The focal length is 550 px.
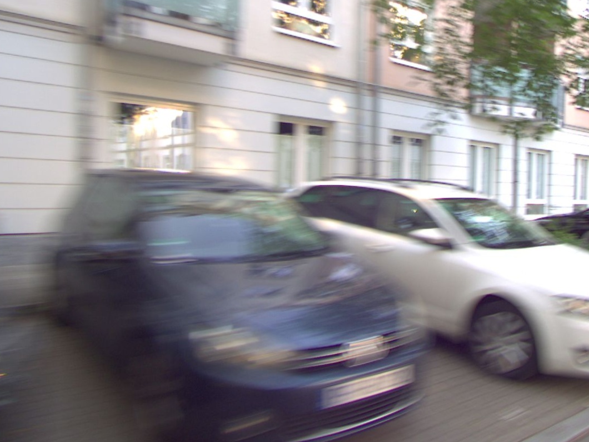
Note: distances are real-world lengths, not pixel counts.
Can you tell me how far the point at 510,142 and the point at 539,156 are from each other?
1.99 metres

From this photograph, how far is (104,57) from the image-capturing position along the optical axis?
8.17 metres

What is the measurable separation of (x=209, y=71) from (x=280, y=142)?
1.88 m

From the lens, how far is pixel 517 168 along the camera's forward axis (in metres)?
14.6

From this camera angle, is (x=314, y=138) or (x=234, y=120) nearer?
(x=234, y=120)

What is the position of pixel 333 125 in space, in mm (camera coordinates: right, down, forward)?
(776, -1828, 10894)

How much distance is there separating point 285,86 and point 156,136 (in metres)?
2.56

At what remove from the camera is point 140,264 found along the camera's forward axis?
3.53 meters

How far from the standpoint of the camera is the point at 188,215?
223 inches

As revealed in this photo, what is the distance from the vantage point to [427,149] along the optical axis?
12666mm

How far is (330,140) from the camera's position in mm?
10869

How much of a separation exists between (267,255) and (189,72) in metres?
5.89

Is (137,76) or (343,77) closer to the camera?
(137,76)

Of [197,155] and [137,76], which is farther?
[197,155]

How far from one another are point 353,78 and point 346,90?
297 mm

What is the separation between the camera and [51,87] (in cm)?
778

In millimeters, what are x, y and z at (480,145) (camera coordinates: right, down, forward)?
(4818, -1886, 13889)

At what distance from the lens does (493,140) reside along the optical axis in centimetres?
1418

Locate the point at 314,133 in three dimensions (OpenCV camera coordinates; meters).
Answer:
(0.40, -1.64, 10.72)

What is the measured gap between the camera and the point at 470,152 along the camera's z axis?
13.8 meters

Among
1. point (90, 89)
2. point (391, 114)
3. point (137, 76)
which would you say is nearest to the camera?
point (90, 89)

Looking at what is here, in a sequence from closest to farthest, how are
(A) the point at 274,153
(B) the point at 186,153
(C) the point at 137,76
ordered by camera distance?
1. (C) the point at 137,76
2. (B) the point at 186,153
3. (A) the point at 274,153

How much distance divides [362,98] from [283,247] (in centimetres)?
760
